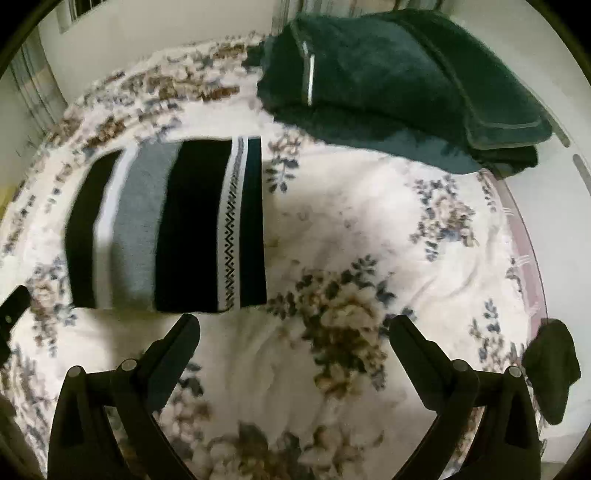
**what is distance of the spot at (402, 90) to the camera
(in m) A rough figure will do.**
The spot at (402, 90) sits about 0.28m away.

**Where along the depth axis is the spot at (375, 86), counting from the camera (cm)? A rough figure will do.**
It's about 28cm away.

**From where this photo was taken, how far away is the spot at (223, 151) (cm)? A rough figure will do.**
The camera is 25cm from the spot at (223, 151).

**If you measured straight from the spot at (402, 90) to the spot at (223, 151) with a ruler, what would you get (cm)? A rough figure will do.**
Straight line: 31cm.

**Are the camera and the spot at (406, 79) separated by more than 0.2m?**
Yes.

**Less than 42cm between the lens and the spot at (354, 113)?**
Yes.

